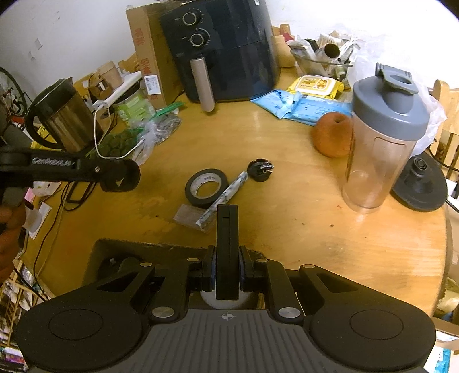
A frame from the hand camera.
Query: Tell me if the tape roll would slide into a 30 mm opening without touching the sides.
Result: No
